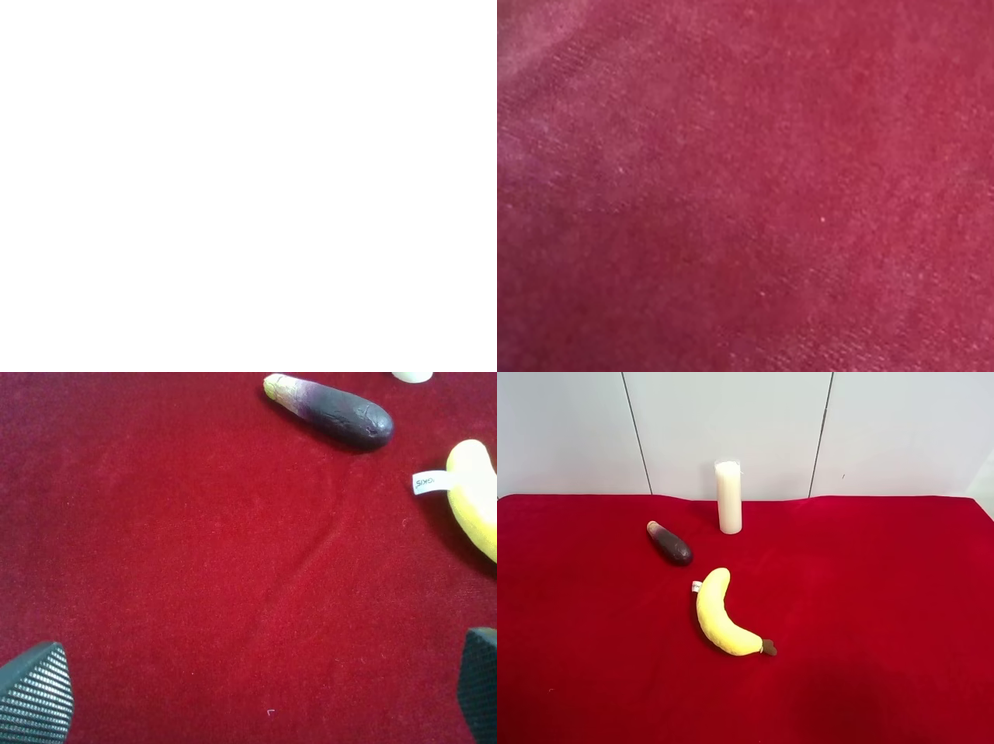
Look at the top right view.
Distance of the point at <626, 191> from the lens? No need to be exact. About 38 centimeters from the camera.
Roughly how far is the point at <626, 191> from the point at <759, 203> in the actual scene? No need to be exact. It's about 5 centimeters.
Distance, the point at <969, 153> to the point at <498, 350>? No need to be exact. About 17 centimeters.
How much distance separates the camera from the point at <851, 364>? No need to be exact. 34 centimeters from the camera.
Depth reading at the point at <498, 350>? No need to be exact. It's roughly 36 centimeters from the lens.
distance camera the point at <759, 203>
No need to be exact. It's about 37 centimeters away.
